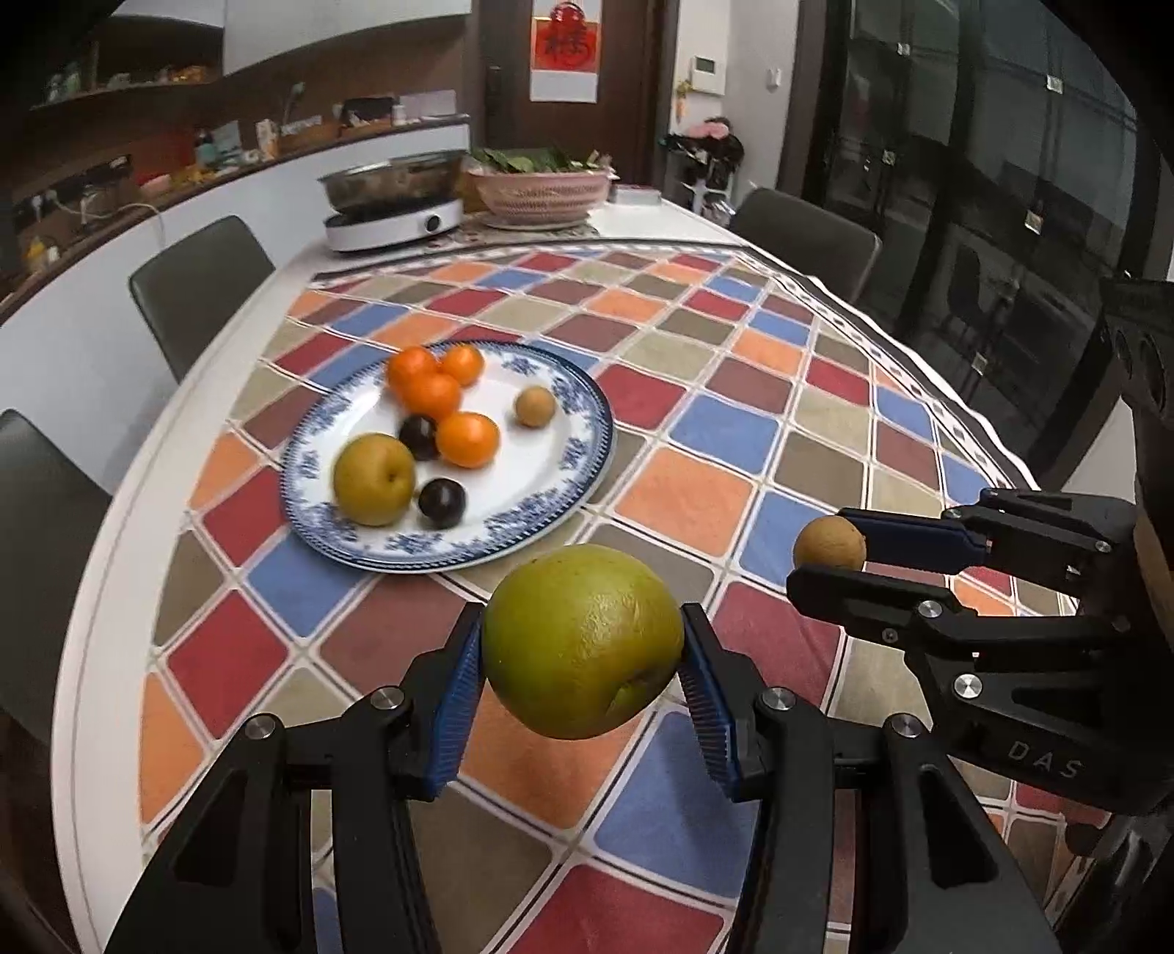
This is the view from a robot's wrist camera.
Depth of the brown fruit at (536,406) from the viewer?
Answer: 28 cm.
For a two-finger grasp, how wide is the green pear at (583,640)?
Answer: 5 cm.
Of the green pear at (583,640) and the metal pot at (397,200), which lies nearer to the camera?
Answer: The green pear.
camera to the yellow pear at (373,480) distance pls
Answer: 20 cm.
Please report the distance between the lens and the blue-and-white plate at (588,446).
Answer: 26 cm.
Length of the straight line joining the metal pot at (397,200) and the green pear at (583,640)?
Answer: 73 cm.
